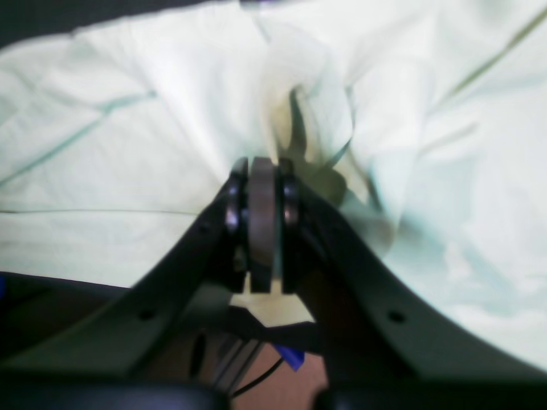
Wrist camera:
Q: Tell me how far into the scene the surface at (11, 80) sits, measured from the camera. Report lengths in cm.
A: 28.9 cm.
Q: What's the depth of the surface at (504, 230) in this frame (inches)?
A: 6.6 in.
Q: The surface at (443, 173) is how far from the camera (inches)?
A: 6.2 in.
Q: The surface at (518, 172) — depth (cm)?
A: 15.7 cm.
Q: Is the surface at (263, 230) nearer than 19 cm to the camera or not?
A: Yes.
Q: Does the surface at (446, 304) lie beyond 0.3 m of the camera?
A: No.
